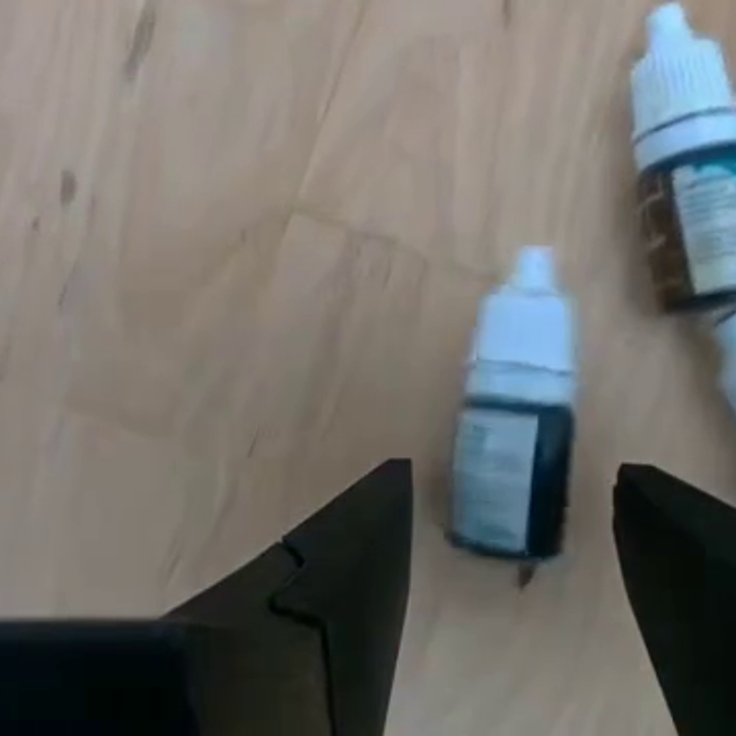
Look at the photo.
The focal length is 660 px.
Query: Is the white bottle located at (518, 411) more than 3 cm wide?
Options: Yes | No
Result: No
Query: Determine whether the white bottle must move left or right to become horizontally centred in the image.
Options: right | left
Result: left
